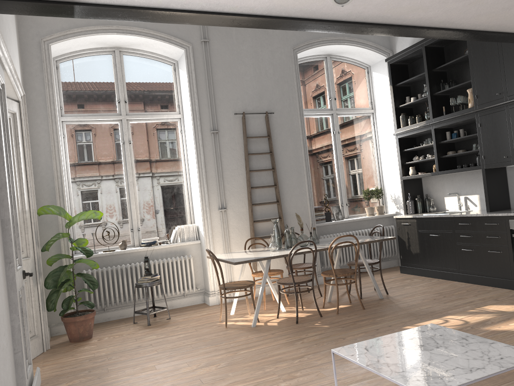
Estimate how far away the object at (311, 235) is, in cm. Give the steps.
Edges: (306, 223), (316, 244)
Real size ≈ 30.3 cm
Apparent size = √((316 - 306)² + (244 - 223)²) = 23 px
Focal length ≈ 450 px
Distance from the camera = focal length · real size / apparent size = 450 · 30.3 / 23 = 592.8 cm
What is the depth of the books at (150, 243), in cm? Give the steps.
Edges: (141, 243), (157, 242)
Real size ≈ 23.4 cm
Apparent size = √((157 - 141)² + (243 - 242)²) = 16 px
Distance from the camera = focal length · real size / apparent size = 450 · 23.4 / 16 = 658.1 cm
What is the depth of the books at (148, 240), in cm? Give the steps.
Edges: (141, 241), (158, 239)
Real size ≈ 25.5 cm
Apparent size = √((158 - 141)² + (241 - 239)²) = 17 px
Distance from the camera = focal length · real size / apparent size = 450 · 25.5 / 17 = 675.0 cm
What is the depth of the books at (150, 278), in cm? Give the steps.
Edges: (138, 280), (160, 277)
Real size ≈ 28.8 cm
Apparent size = √((160 - 138)² + (280 - 277)²) = 22 px
Distance from the camera = focal length · real size / apparent size = 450 · 28.8 / 22 = 589.1 cm
